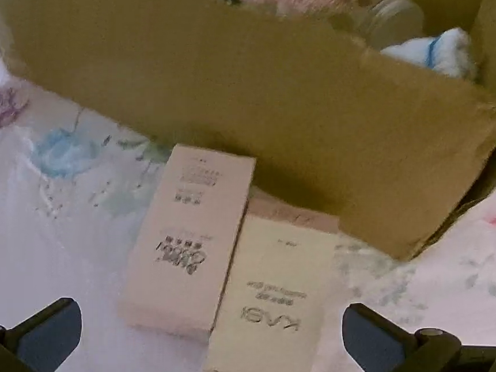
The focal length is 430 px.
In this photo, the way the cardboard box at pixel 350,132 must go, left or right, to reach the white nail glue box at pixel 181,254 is left.
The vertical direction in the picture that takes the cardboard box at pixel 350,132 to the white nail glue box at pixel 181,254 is down.
